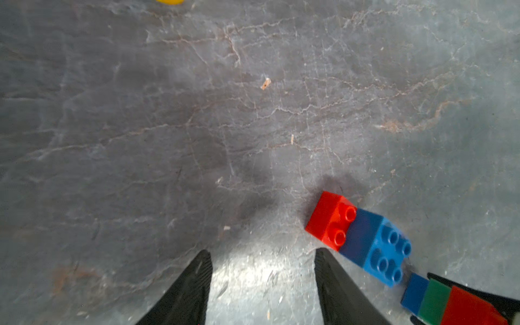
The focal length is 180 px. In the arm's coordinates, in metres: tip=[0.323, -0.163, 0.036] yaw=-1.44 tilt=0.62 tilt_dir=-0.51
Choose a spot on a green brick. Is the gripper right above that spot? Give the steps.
Green brick: at (437, 291)
Going straight down, the gripper lands at: (246, 242)
Gap right in the image ≈ 0.161 m
Gap up in the image ≈ -0.055 m
Image right, in the arm's axes = (cos(yaw), sin(yaw)) = (cos(-1.44), sin(-1.44)) = (0.130, -0.991)
Image up, in the arm's axes = (-sin(yaw), cos(yaw)) = (0.991, 0.130)
Move = gap right · image right + gap up · image up = 0.161 · (0.130, -0.991) + (-0.055) · (0.991, 0.130) = (-0.034, -0.167) m
Goal = tip + move = (0.323, -0.163) + (-0.034, -0.167) = (0.289, -0.330) m
Distance to move = √((-0.034)² + (-0.167)²) = 0.170 m
Lined up (within 0.02 m)? 0.170 ≥ 0.02, so no
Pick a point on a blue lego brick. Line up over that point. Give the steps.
Blue lego brick: at (376, 246)
Going straight down, the gripper lands at: (246, 242)
Gap right in the image ≈ 0.068 m
Gap up in the image ≈ 0.001 m
Image right, in the arm's axes = (cos(yaw), sin(yaw)) = (cos(-1.44), sin(-1.44)) = (0.130, -0.991)
Image up, in the arm's axes = (-sin(yaw), cos(yaw)) = (0.991, 0.130)
Move = gap right · image right + gap up · image up = 0.068 · (0.130, -0.991) + 0.001 · (0.991, 0.130) = (0.010, -0.067) m
Goal = tip + move = (0.323, -0.163) + (0.010, -0.067) = (0.333, -0.230) m
Distance to move = √(0.010² + (-0.067)²) = 0.068 m
Already lined up (within 0.02 m)? 0.068 ≥ 0.02, so no
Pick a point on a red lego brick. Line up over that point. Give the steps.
Red lego brick: at (333, 217)
Going straight down, the gripper lands at: (246, 242)
Gap right in the image ≈ 0.053 m
Gap up in the image ≈ 0.014 m
Image right, in the arm's axes = (cos(yaw), sin(yaw)) = (cos(-1.44), sin(-1.44)) = (0.130, -0.991)
Image up, in the arm's axes = (-sin(yaw), cos(yaw)) = (0.991, 0.130)
Move = gap right · image right + gap up · image up = 0.053 · (0.130, -0.991) + 0.014 · (0.991, 0.130) = (0.021, -0.051) m
Goal = tip + move = (0.323, -0.163) + (0.021, -0.051) = (0.344, -0.214) m
Distance to move = √(0.021² + (-0.051)²) = 0.055 m
Already lined up (within 0.02 m)? 0.055 ≥ 0.02, so no
